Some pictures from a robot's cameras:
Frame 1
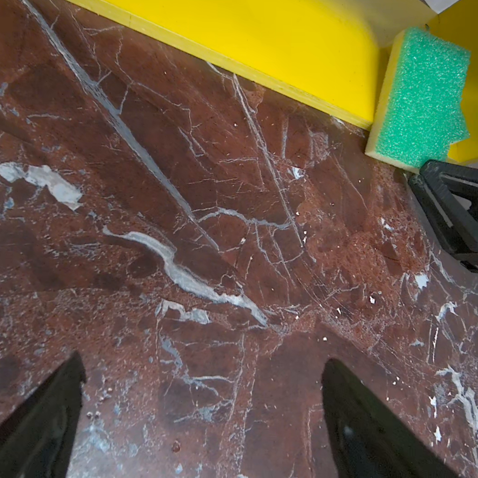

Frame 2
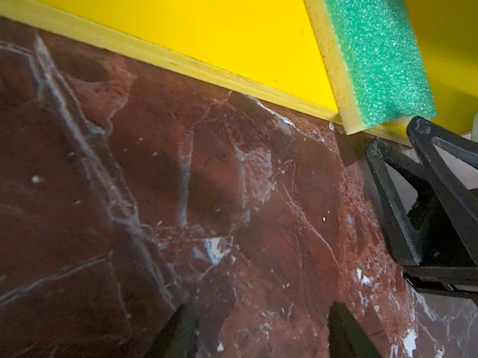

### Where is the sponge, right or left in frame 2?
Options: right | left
right

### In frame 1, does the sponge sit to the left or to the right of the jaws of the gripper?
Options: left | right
right

